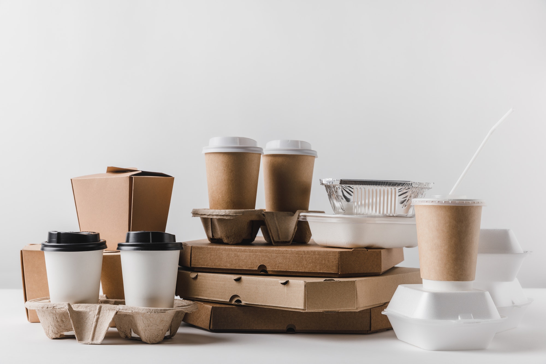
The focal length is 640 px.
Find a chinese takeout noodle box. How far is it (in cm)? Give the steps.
Location: (121, 203)
Opposite edges: (76, 207), (169, 197)
Apparent span = sqrt((169 - 76)^2 + (207 - 197)^2) = 94 px
Physical span: about 15.2 cm
Distance = focal length * physical span / apparent span = 640 * 15.2 / 94 = 103.5 cm
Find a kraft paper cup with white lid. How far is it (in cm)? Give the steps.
Location: (447, 241)
Opposite edges: (447, 195), (447, 290)
Apparent span = 290 - 195 = 95 px
Physical span: about 12.5 cm
Distance = focal length * physical span / apparent span = 640 * 12.5 / 95 = 84.2 cm
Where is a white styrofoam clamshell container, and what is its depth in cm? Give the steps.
Location: (443, 318)
Opposite edges: (383, 311), (501, 323)
Apparent span = sqrt((501 - 383)^2 + (323 - 311)^2) = 119 px
Physical span: about 15.4 cm
Distance = focal length * physical span / apparent span = 640 * 15.4 / 119 = 82.8 cm
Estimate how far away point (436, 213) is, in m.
0.832
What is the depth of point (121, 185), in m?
1.001
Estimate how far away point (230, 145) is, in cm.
101.9
